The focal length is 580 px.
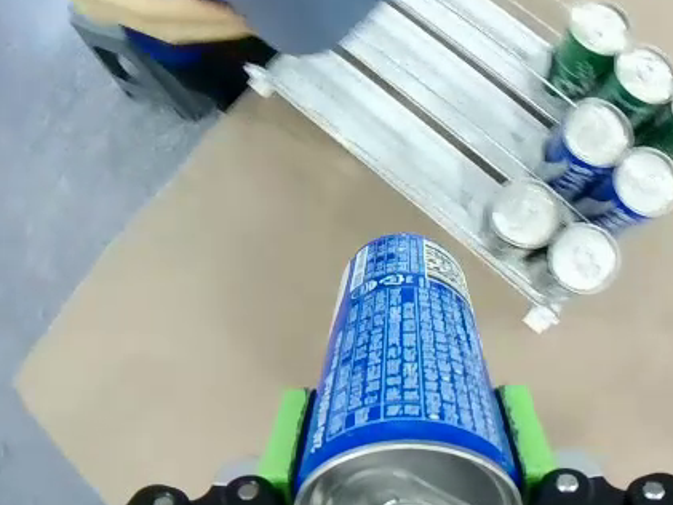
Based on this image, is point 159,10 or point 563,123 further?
point 563,123

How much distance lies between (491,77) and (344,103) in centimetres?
14.9

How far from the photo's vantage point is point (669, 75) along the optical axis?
0.378m

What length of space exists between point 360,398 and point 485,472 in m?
0.030

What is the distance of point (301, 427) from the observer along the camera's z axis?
0.422ft

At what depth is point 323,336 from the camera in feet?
1.768

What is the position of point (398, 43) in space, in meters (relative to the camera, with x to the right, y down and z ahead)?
(0.060, -0.212, 0.556)

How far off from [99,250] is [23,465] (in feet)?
2.387

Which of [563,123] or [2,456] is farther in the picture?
[2,456]

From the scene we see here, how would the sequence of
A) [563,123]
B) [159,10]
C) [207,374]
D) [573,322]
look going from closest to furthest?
[159,10] → [563,123] → [573,322] → [207,374]

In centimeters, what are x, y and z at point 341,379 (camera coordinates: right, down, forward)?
(0.1, 2.9, 12.9)

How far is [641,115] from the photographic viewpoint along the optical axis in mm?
397

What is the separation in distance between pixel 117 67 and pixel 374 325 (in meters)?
1.592

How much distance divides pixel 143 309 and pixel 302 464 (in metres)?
0.500

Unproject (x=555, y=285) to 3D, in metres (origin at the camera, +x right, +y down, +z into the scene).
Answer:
(0.174, 0.027, 0.437)

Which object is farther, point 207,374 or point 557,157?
point 207,374

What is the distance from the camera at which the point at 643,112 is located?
1.290 ft

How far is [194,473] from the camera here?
1.786 ft

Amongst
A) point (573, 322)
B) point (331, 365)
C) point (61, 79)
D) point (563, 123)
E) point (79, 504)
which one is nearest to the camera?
point (331, 365)

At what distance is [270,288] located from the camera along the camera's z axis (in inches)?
21.75

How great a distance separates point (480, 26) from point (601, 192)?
23.9 centimetres

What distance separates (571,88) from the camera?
0.462 m

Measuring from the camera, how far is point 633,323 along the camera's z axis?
0.492 metres
